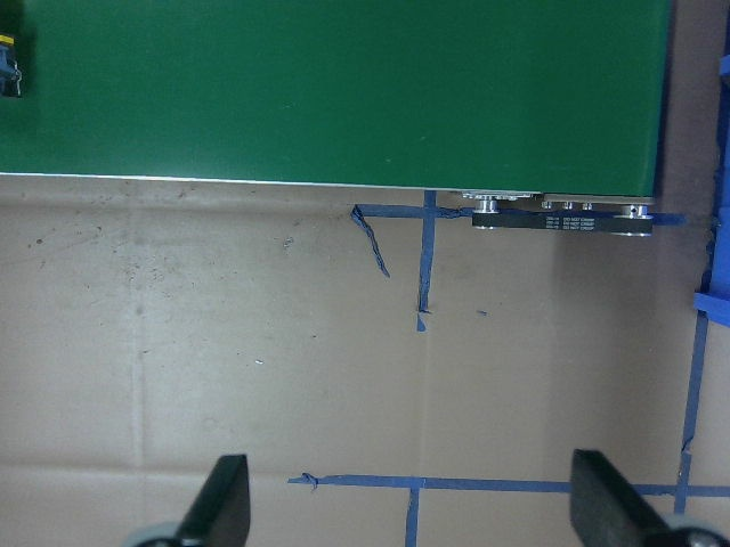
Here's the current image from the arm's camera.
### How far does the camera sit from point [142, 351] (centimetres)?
It's 46.2 centimetres away.

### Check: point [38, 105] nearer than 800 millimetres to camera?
yes

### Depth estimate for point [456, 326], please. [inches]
Approximately 17.9 inches.

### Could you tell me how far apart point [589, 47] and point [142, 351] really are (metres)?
That's roughly 0.425 metres.

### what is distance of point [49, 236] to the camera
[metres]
Depth: 0.450 metres.

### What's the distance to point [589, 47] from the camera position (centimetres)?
Somewhere near 36.1 centimetres.

